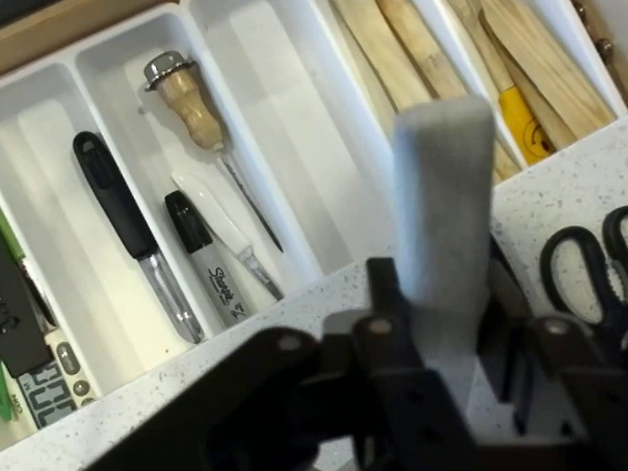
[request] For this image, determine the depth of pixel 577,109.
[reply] Pixel 577,109 sits about 0.504 metres away.
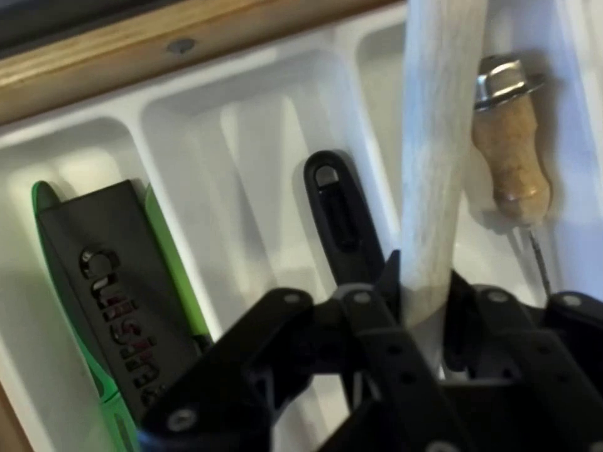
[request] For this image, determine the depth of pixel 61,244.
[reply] Pixel 61,244 sits about 0.224 metres away.
